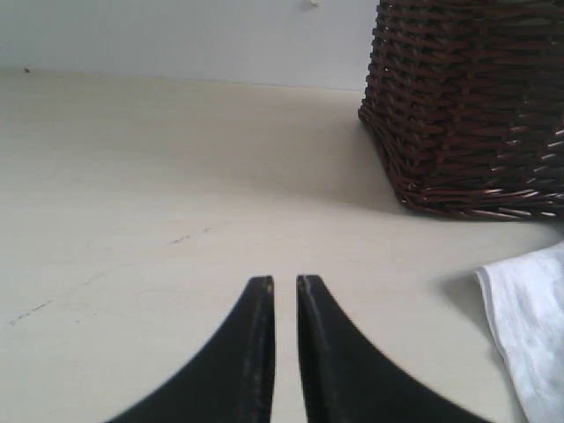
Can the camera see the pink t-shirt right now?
no
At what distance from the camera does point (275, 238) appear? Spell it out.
thirty-eight centimetres
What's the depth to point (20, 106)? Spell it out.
fifty-four centimetres
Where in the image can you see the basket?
(467, 106)
